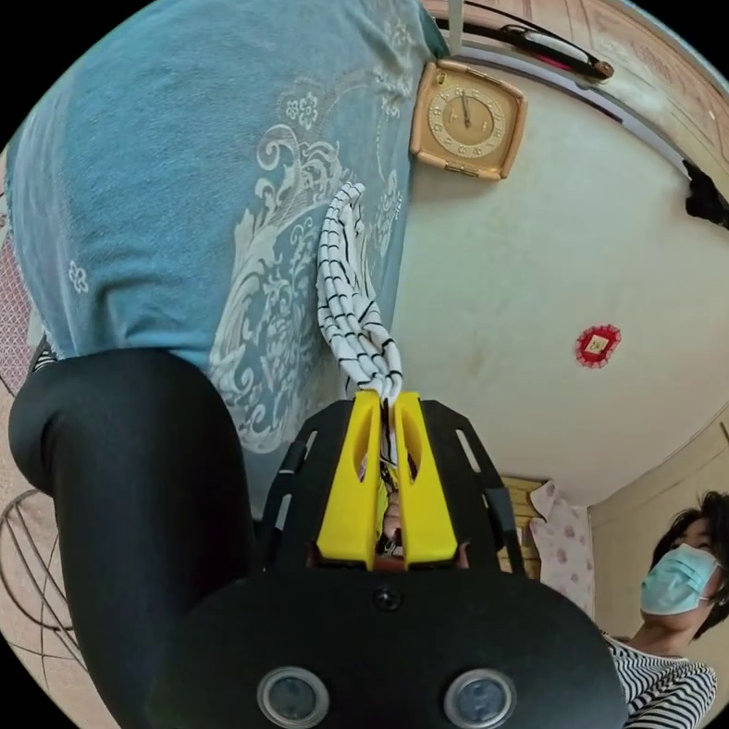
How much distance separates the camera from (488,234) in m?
1.34

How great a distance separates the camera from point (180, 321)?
8.13 inches

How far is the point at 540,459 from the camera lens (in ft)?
8.37

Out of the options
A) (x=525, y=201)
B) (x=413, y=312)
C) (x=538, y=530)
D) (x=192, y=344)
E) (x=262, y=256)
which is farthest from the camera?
(x=538, y=530)

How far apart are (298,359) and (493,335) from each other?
1680mm

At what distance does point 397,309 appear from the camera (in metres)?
1.81

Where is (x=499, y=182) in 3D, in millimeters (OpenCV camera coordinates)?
(700, -1030, 1131)

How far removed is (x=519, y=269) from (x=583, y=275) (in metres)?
0.46

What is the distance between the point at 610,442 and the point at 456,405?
2068mm

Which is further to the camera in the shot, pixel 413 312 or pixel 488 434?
pixel 488 434

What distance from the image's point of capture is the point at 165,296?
18.5 centimetres

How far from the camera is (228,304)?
248mm

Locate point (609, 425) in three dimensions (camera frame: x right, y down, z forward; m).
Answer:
(2.606, 0.552, 1.942)

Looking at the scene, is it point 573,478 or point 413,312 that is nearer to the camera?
point 413,312

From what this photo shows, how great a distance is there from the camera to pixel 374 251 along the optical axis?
0.91m

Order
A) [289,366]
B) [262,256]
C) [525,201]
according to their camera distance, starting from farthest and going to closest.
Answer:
[525,201] → [289,366] → [262,256]

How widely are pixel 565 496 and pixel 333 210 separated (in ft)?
15.22

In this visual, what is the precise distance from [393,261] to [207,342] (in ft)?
4.05

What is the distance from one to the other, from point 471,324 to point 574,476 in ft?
9.61

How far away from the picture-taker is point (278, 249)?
0.33 metres

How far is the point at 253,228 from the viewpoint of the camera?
0.26 m

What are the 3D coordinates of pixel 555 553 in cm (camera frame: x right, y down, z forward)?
(227.9, 219.9, 200.8)

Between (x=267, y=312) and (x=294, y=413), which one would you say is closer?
(x=267, y=312)
